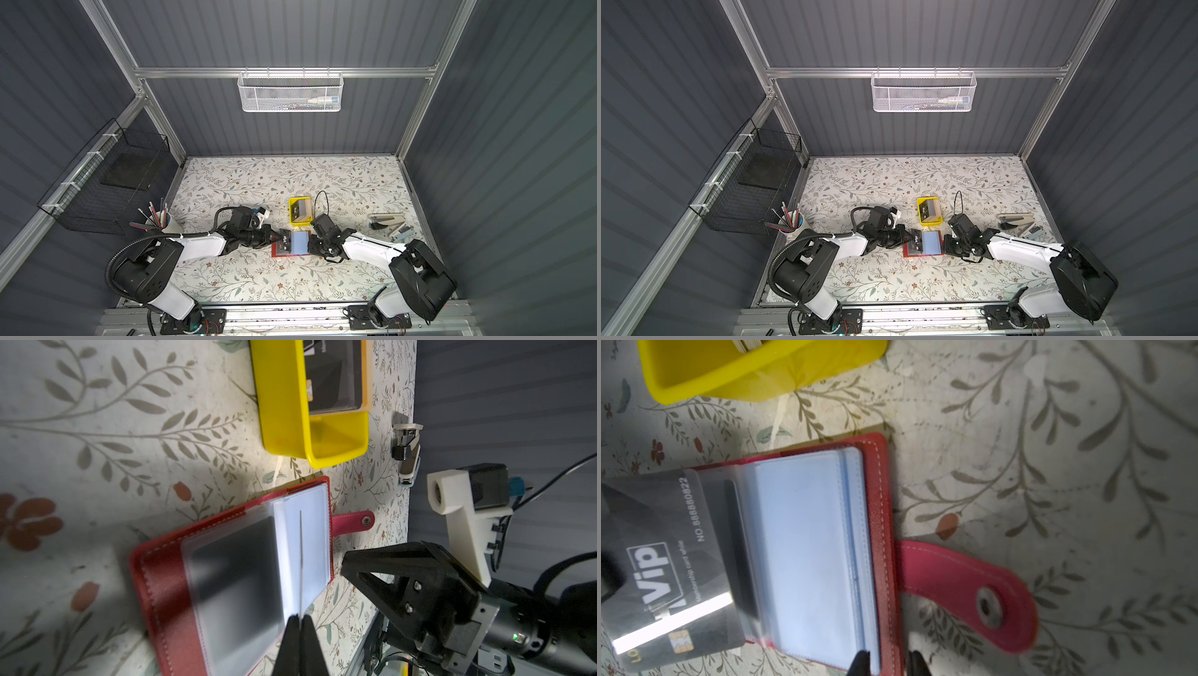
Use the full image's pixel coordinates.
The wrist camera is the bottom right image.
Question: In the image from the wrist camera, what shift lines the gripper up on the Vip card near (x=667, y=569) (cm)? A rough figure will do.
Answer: left: 10 cm, then up: 2 cm

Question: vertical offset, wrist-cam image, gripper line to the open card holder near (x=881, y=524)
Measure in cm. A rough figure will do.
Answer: up: 5 cm

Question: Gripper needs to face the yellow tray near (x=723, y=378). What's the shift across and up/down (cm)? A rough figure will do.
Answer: left: 5 cm, then up: 9 cm

